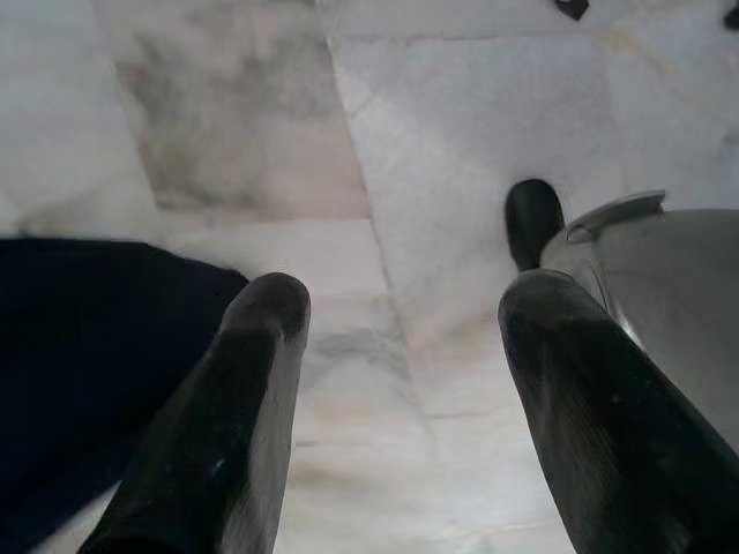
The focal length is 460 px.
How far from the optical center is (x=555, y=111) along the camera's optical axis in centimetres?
55.6

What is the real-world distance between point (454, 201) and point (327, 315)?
0.757ft

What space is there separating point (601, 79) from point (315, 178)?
14.38 inches

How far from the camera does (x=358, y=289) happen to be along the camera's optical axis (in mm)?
632

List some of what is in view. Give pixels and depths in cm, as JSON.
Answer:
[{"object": "marble floor", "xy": [440, 137], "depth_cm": 57.9}]

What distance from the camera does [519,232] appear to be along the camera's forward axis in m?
0.570

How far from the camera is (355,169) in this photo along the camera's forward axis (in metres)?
0.601

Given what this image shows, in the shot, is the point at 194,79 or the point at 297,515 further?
the point at 297,515

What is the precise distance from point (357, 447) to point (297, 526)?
0.584 ft

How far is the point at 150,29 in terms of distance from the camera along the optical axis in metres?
0.609

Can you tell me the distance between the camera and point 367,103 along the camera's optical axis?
0.584 meters

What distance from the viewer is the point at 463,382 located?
0.631 meters

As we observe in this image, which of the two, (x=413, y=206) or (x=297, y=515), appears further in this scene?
(x=297, y=515)

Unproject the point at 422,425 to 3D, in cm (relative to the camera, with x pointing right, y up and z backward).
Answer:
(6.9, -20.5, -65.3)

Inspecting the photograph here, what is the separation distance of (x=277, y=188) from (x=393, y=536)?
537mm

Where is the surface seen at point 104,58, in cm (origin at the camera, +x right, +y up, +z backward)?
(-36.9, 30.3, -62.7)

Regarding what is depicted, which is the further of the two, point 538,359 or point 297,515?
point 297,515

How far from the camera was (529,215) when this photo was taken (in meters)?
0.559
